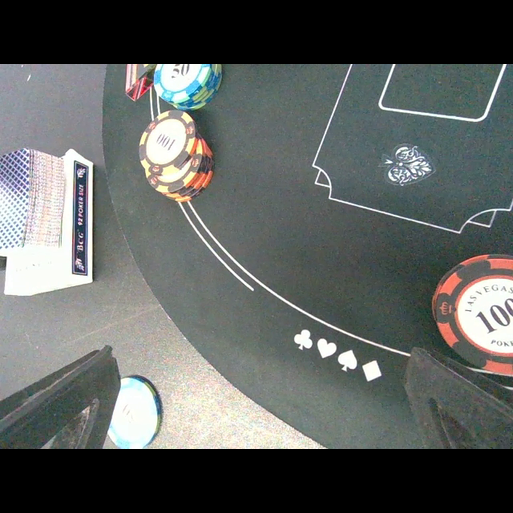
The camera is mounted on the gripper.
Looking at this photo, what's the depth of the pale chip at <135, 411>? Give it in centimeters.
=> ~17.8 cm.
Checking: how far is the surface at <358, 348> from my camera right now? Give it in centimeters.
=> ~14.0 cm.
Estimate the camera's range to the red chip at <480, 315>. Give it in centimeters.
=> ~11.0 cm.
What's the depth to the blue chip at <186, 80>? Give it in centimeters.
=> ~18.1 cm.
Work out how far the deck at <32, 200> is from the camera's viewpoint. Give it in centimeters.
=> ~19.2 cm.
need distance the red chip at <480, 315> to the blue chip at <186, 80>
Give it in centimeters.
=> ~18.6 cm.
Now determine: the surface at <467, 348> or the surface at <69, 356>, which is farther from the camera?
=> The surface at <69, 356>.
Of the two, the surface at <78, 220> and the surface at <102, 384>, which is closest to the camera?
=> The surface at <102, 384>.
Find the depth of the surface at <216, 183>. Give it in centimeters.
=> ~18.3 cm.
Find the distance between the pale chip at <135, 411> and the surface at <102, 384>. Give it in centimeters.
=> ~10.9 cm.
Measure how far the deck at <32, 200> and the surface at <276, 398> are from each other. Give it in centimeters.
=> ~18.4 cm.
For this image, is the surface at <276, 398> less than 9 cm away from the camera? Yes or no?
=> No.
